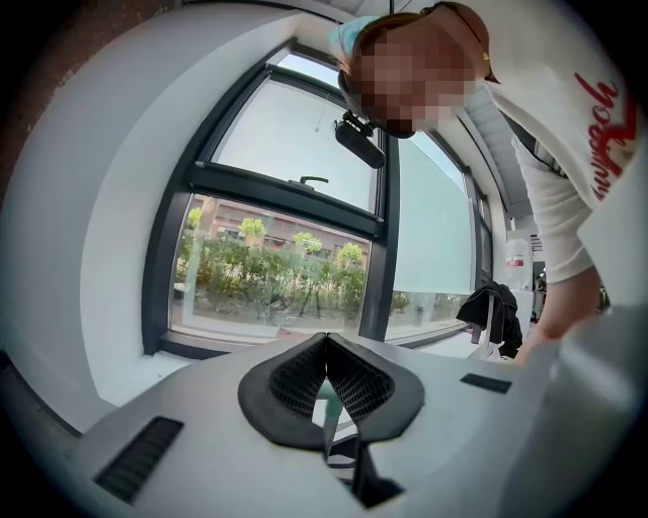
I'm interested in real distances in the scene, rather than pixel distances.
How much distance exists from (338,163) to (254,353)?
0.841 meters

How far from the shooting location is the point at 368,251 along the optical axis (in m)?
0.809

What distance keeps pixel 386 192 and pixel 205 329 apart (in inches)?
42.15

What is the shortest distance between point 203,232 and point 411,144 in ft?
5.358

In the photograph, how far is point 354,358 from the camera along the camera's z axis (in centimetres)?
7.8

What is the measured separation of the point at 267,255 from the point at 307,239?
186 mm

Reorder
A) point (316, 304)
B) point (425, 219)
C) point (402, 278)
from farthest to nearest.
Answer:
1. point (425, 219)
2. point (402, 278)
3. point (316, 304)

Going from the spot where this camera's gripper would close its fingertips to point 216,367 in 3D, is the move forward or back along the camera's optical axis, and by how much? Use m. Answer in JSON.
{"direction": "back", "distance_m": 0.057}

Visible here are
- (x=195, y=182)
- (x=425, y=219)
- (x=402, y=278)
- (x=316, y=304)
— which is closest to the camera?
(x=195, y=182)

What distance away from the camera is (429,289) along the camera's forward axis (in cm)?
104.1

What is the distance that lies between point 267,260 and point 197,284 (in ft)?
0.992

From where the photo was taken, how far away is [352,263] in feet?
2.526

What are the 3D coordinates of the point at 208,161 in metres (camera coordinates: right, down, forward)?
(-0.441, -0.361, 0.428)

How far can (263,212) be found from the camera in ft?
1.968

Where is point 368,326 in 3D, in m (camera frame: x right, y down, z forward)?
(0.208, 0.341, 0.702)

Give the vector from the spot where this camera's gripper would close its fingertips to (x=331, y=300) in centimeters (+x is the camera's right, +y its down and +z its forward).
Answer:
(1.9, 15.6, 60.6)

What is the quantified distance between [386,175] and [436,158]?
3.999 ft

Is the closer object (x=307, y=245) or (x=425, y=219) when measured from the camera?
(x=307, y=245)

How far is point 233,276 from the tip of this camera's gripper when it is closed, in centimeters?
58.1

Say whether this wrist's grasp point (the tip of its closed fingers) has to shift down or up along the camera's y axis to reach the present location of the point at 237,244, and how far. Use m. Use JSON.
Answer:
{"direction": "up", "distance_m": 0.107}

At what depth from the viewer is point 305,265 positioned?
670 mm

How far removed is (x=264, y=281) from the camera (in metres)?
0.600

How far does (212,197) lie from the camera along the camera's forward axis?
513 mm

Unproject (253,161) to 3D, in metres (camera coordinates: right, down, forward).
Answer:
(-0.306, -0.408, 0.546)

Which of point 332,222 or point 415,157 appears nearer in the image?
point 332,222

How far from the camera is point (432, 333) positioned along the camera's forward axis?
3.285 feet

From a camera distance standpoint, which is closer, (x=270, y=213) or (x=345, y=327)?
(x=270, y=213)
